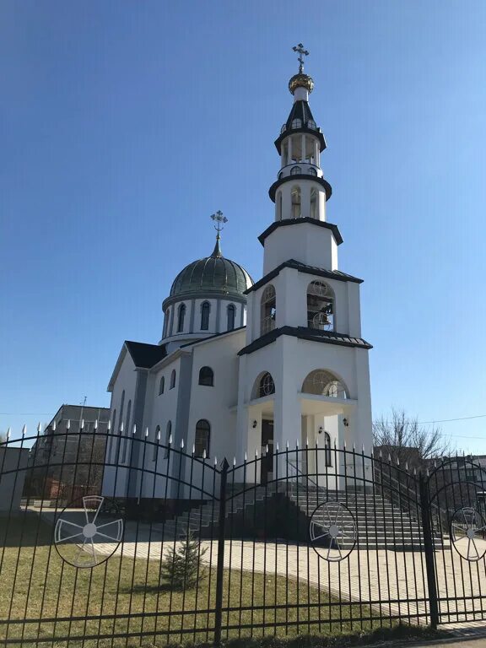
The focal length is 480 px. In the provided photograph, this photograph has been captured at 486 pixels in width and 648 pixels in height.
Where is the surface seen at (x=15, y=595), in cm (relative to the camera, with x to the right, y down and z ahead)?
(-369, 440, 786)

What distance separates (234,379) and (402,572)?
14.3m

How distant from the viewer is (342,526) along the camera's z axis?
13.3m

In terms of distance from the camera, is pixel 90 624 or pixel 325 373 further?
pixel 325 373

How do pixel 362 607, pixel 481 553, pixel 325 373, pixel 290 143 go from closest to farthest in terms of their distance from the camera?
pixel 362 607 < pixel 481 553 < pixel 325 373 < pixel 290 143

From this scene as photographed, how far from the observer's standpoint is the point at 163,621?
6539 mm

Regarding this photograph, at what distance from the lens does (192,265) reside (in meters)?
32.7

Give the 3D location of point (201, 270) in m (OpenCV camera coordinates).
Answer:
(-2.74, -3.51, 31.73)

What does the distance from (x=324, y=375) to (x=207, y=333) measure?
11.2 meters

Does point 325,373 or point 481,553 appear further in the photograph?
point 325,373

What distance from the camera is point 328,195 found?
24.2 metres

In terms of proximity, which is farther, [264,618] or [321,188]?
[321,188]

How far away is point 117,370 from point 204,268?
9217 millimetres

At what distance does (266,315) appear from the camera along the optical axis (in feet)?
73.6

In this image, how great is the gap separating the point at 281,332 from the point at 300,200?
7791 millimetres

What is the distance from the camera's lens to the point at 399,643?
5.80m

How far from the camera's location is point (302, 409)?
20.9 meters

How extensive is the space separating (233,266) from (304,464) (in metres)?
16.4

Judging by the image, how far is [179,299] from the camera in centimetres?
3138

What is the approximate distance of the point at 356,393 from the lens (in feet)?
63.5

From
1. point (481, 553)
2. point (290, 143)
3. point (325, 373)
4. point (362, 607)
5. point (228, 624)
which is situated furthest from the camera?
point (290, 143)

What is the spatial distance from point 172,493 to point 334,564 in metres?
11.2

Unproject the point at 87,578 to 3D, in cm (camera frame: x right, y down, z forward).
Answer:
(-303, 495, 941)
